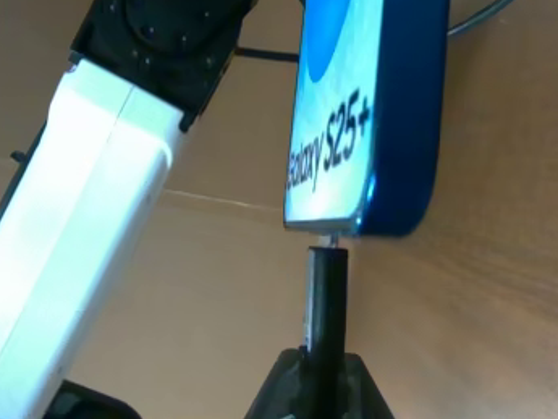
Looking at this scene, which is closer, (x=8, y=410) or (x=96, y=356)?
(x=8, y=410)

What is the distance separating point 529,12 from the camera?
45.8cm

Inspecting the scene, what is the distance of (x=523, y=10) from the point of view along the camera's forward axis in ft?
1.537

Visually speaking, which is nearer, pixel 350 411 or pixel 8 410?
pixel 350 411

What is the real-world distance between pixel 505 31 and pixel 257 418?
1.727ft

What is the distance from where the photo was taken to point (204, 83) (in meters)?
0.230

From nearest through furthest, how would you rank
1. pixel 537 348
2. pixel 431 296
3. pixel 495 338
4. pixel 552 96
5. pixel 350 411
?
1. pixel 350 411
2. pixel 537 348
3. pixel 552 96
4. pixel 495 338
5. pixel 431 296

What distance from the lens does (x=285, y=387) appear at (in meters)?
0.078

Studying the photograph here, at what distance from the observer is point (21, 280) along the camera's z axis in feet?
0.810

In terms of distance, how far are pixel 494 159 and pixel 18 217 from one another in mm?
402

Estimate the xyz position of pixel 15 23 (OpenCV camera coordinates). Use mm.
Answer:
(-391, -279, 809)

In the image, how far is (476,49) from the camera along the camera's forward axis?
0.558m

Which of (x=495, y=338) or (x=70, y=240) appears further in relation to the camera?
(x=495, y=338)

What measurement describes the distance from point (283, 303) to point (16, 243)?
672 mm

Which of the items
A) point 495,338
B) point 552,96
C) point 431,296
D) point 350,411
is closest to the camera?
point 350,411

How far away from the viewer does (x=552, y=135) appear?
15.65 inches

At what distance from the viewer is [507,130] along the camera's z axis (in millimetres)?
465

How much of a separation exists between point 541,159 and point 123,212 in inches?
12.97

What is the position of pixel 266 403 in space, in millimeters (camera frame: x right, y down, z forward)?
(-2, 27, 75)

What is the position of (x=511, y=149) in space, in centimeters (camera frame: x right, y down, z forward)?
(21.1, -5.4, 45.4)

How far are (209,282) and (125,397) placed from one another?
0.733 feet

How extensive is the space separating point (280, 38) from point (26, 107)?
15.79 inches

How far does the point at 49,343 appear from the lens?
0.253 metres
